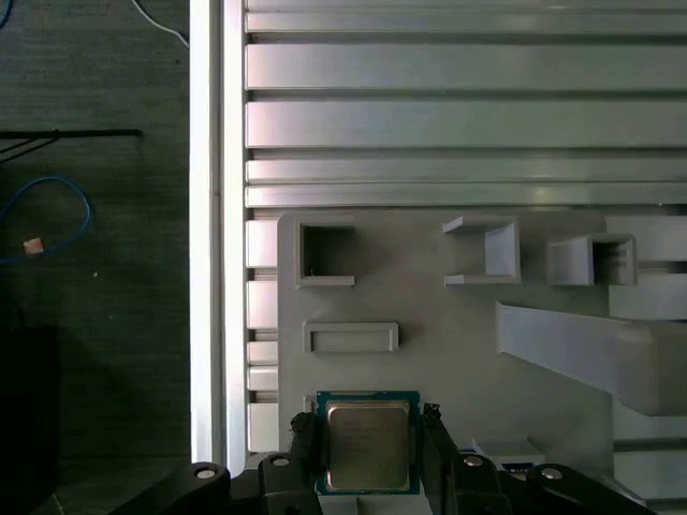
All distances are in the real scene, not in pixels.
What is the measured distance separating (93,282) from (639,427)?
120.3 centimetres

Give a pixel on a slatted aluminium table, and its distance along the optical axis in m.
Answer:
[462,122], 0.287 m

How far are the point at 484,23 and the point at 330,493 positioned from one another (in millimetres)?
303

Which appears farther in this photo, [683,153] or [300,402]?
[683,153]

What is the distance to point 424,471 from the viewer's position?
138 millimetres

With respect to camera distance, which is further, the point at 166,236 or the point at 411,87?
the point at 166,236

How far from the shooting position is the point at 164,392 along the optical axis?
1.107m

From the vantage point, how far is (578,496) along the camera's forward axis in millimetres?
97

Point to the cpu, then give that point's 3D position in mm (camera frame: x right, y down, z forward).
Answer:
[367, 449], at (9, 65, 148)

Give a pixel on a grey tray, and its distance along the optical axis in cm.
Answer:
(429, 343), 27.5 cm

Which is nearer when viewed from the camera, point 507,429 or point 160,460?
point 507,429

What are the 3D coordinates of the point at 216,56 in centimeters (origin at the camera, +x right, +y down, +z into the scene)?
(-8.6, -14.1, 28.8)

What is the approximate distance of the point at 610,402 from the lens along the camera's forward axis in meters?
0.279

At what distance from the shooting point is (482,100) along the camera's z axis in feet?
0.947

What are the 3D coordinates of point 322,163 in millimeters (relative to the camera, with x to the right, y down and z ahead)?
(-13, -67, 284)

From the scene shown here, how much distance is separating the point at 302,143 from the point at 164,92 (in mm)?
1042

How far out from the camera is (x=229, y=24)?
0.286 meters

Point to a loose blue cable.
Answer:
[88, 208]

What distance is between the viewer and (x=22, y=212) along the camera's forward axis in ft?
3.713

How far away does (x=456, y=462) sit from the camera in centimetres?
11.0

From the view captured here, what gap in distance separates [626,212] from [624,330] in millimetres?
179
